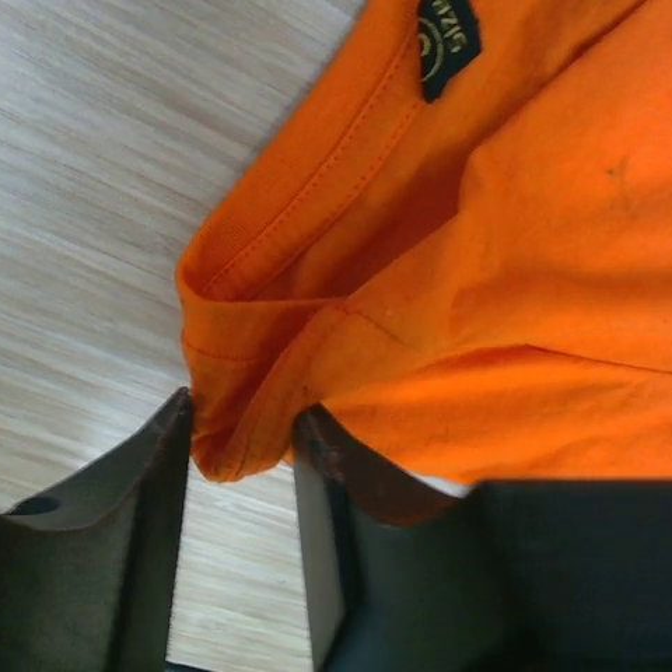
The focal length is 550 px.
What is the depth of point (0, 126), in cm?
12.5
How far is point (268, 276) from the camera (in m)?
0.140
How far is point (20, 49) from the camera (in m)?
0.118
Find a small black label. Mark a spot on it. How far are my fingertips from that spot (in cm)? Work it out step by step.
Where the fingertips would meet: pixel (245, 406), depth ~ 14.9 cm
Small black label: pixel (447, 42), depth ~ 11.7 cm
Ahead = object depth - fingertip depth = 11.7 - 14.9 = -3.2 cm
Right of the fingertips ~ 4.4 cm
Down from the fingertips ~ -8.2 cm
Total distance = sqrt(ahead**2 + right**2 + down**2) = sqrt((-3.2)**2 + 4.4**2 + (-8.2)**2) = 9.8 cm
